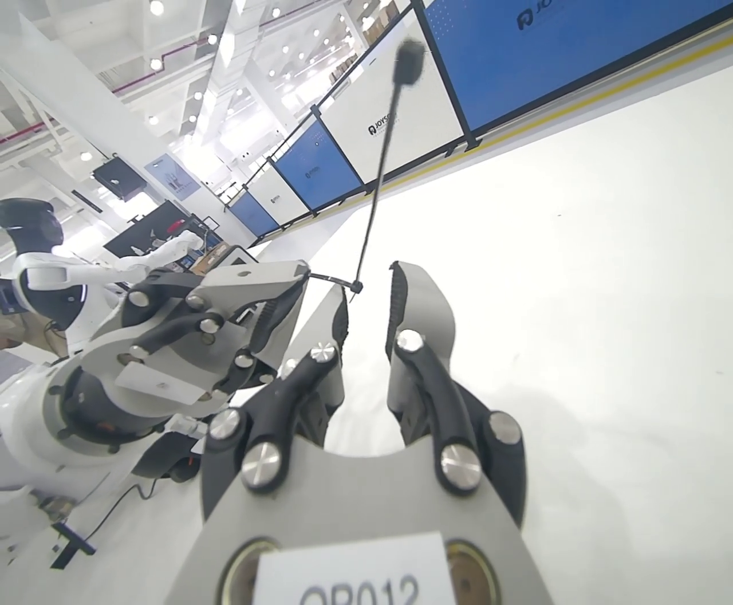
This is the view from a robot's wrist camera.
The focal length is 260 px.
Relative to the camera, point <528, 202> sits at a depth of 0.33 m.
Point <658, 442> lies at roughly 0.13 m from the camera.
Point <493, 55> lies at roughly 1.63 m from the camera.
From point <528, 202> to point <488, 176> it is 0.13 m.
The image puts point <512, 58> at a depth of 1.61 m.
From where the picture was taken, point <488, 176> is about 0.43 m away.
